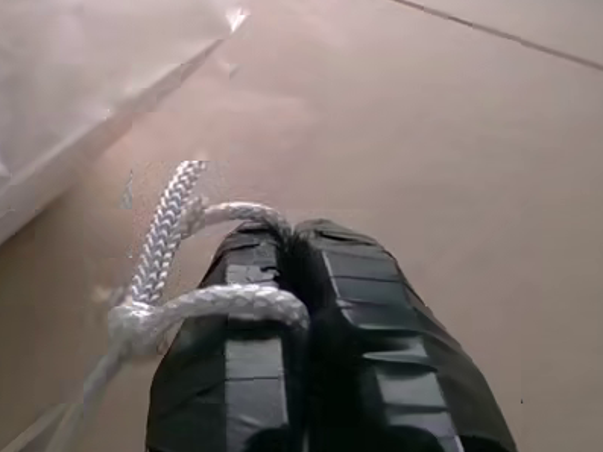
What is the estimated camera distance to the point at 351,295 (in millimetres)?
69

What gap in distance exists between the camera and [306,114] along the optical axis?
0.221m

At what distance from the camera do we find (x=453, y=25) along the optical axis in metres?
0.274

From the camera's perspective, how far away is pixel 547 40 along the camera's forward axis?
0.271m

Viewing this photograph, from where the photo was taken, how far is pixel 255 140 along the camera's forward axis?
207 millimetres

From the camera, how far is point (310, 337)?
0.231ft

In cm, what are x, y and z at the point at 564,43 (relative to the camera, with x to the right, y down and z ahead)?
(11.3, -8.0, 27.1)

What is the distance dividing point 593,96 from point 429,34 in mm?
69

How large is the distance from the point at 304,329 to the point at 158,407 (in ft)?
0.061

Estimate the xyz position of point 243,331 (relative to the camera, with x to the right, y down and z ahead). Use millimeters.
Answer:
(-6, 11, 65)

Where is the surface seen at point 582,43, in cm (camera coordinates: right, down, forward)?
(12.1, -8.0, 27.2)

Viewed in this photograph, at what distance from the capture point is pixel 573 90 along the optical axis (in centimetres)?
25.0

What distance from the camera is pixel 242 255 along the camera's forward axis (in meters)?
0.079

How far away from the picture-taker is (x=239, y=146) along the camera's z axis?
204 mm
